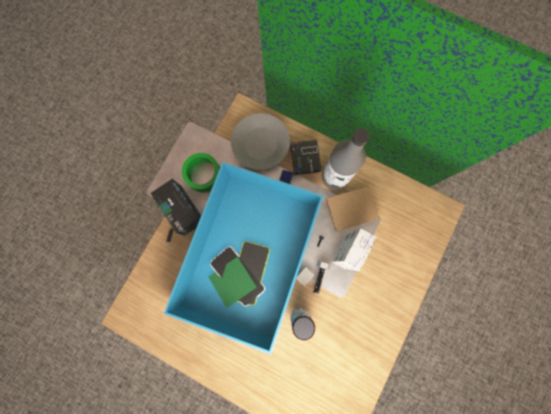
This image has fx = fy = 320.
Q1. Can you estimate how far the box located at 176,207 is from the tile located at 232,282?
[A] 47.6 centimetres
[B] 93.7 centimetres
[C] 24.2 centimetres
[D] 184.5 centimetres
A1. C

Q2. please estimate depth for the bottle located at 345,160
[A] 22.7 centimetres
[B] 121.5 centimetres
[C] 69.4 centimetres
[D] 39.6 centimetres
A2. C

Q3. Depth to the tile located at 232,282, please.
[A] 41.3 centimetres
[B] 85.0 centimetres
A3. B

Q4. Please report the distance between the lens and the spot at pixel 259,155.
[A] 212.3 centimetres
[B] 91.8 centimetres
[C] 60.4 centimetres
[D] 139.6 centimetres
A4. B

Q5. Is the box located at 176,207 less than 40 centimetres away from where the picture was taken?
[A] No
[B] Yes
A5. A

Q6. Of the spot at pixel 95,8 and the spot at pixel 398,191, which sits deeper in the scene?
[A] the spot at pixel 398,191
[B] the spot at pixel 95,8
A6. B

Q7. Does the spot at pixel 65,52 appear closer to the camera than the spot at pixel 271,97 in this picture?
[A] No
[B] Yes
A7. A

